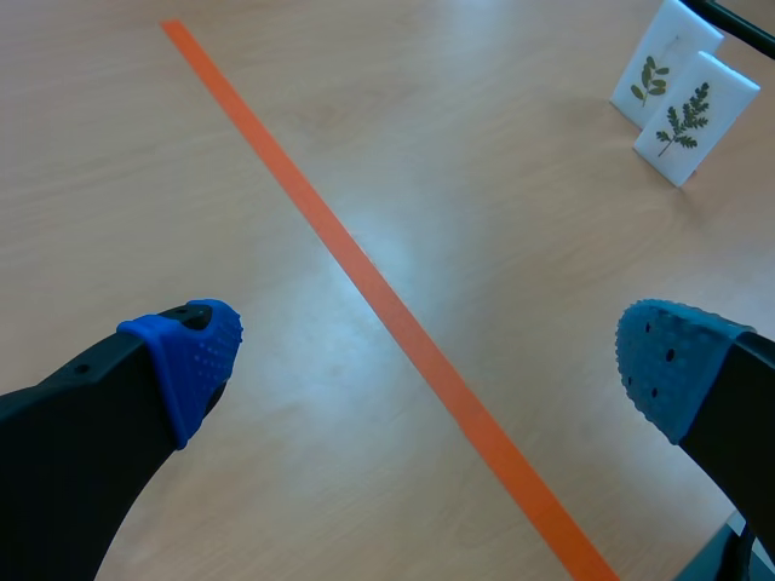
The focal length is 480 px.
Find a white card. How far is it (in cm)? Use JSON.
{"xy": [711, 93], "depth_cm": 33.6}
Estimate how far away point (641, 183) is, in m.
0.382
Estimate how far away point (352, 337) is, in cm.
28.7
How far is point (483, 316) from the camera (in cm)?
30.4
